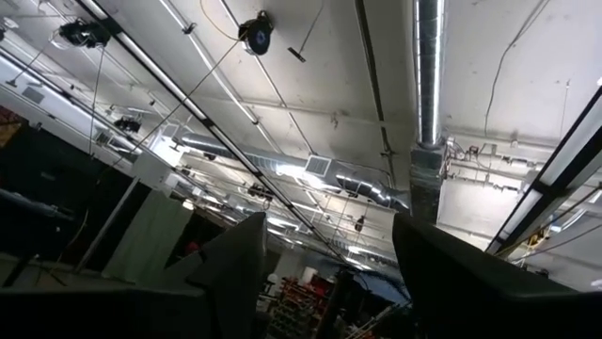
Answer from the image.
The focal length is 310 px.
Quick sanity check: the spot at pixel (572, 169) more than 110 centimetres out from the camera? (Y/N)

Y

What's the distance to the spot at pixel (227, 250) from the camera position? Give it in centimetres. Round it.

7 centimetres

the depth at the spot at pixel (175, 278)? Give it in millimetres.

61 millimetres

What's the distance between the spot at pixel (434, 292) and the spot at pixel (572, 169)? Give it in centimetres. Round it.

214 centimetres

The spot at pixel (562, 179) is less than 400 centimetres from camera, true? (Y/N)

Y

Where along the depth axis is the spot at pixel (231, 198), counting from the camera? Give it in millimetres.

5749 millimetres

